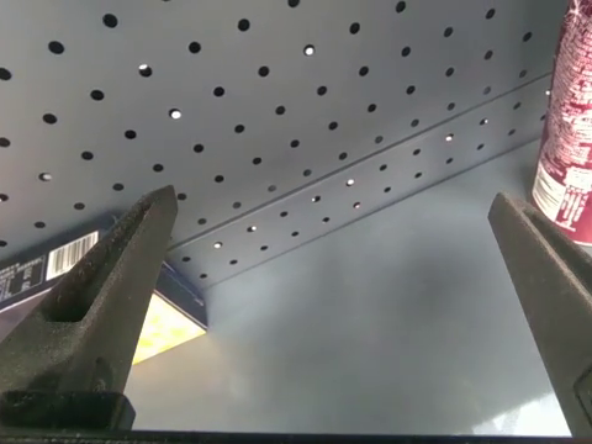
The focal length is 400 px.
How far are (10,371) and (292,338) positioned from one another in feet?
0.68

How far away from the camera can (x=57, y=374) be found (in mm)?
68

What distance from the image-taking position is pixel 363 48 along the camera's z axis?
8.21 inches

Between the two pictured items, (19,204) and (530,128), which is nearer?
(19,204)

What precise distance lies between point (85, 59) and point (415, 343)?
8.82 inches

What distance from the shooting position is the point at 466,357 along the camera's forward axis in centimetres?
22.9

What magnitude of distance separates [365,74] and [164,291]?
17.0 cm

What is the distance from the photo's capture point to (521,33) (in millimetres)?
229

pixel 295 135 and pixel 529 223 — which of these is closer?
pixel 529 223

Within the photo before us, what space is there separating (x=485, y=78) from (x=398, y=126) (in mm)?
58

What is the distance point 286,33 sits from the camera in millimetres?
192

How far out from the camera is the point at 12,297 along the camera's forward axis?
20.9 centimetres

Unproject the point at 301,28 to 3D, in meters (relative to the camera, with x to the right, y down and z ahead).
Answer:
(0.003, -0.091, 0.192)

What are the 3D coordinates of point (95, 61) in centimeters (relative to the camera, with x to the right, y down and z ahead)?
(-8.4, -6.8, 17.3)

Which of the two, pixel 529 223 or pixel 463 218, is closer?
pixel 529 223

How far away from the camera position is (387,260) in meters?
0.28

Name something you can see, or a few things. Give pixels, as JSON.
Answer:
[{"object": "blue box", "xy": [30, 296]}]

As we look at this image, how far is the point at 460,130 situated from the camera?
0.27 meters
